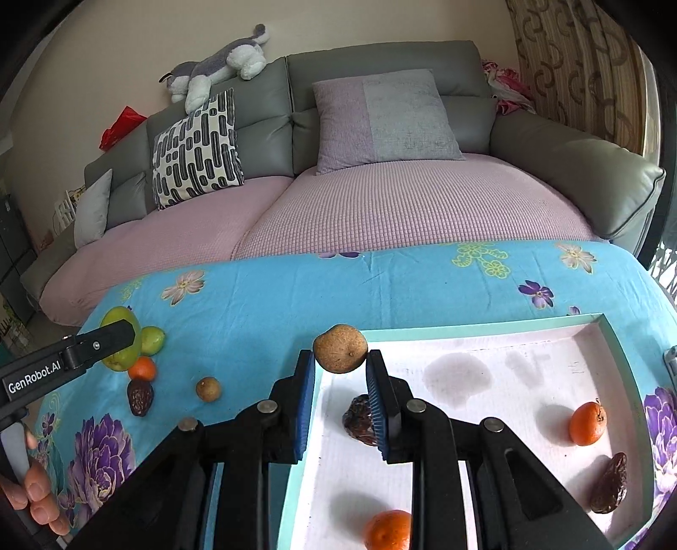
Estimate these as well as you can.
Query: How much further away from here is the surface at 261,169 than the surface at 306,354?
Result: around 0.725 meters
Query: checking depth order, the surface at 196,349 or the surface at 364,466 nearer the camera?
Result: the surface at 364,466
Query: Which one is more distant from the lens: the surface at 199,418 or the surface at 339,187?
Result: the surface at 339,187
Query: Give the depth of the surface at 156,274 relative to the camera.
Result: around 0.414 meters
Query: What is the true 3D distance from the surface at 261,169 to the surface at 306,354?
Result: around 0.901 meters
Query: how far apart the surface at 364,466 and the surface at 339,187
Result: around 0.518 meters
Query: Please determine how far apart the surface at 156,274 and the surface at 199,418 are.
Result: around 0.340 meters
